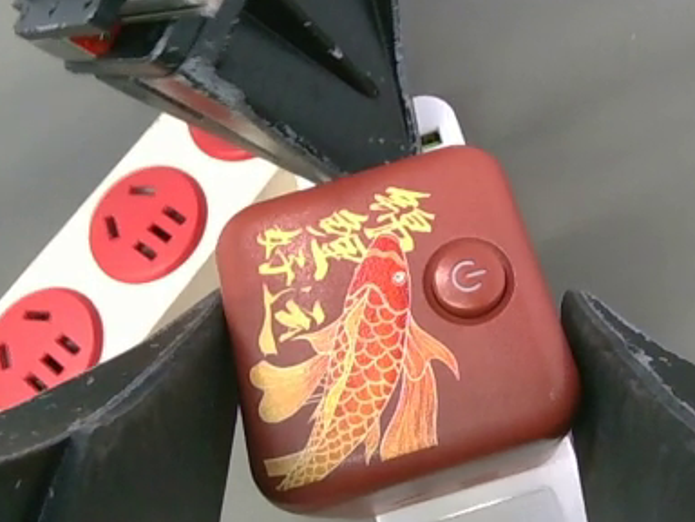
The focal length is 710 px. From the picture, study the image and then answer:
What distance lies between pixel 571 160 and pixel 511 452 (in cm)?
12.5

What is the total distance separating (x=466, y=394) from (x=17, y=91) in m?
0.240

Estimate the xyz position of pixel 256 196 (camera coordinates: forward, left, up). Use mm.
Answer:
(208, 26, 19)

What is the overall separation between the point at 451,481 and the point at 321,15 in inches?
3.78

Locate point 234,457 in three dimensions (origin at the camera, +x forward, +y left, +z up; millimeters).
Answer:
(213, 32, -56)

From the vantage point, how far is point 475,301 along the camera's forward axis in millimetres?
116

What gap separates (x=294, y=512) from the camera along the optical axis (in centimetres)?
11.9

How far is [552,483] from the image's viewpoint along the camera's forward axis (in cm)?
18.6

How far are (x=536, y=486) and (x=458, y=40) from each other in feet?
0.482

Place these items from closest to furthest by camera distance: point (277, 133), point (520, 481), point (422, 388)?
point (422, 388) → point (277, 133) → point (520, 481)

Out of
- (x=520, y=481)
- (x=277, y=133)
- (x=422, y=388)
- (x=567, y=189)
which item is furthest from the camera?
(x=567, y=189)

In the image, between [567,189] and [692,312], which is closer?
[692,312]

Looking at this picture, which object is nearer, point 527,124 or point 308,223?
point 308,223

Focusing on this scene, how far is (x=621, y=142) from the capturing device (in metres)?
0.214

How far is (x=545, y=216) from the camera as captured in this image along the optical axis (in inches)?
8.36

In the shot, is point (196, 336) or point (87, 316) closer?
point (196, 336)

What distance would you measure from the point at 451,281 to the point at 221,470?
52mm

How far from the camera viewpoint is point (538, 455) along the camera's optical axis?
0.129 metres

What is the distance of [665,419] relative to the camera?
85 mm

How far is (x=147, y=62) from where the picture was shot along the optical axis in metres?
0.122

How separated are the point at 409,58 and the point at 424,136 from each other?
0.057m

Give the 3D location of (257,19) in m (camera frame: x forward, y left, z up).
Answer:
(0.140, 0.018, 0.048)

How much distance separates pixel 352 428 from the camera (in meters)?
0.115
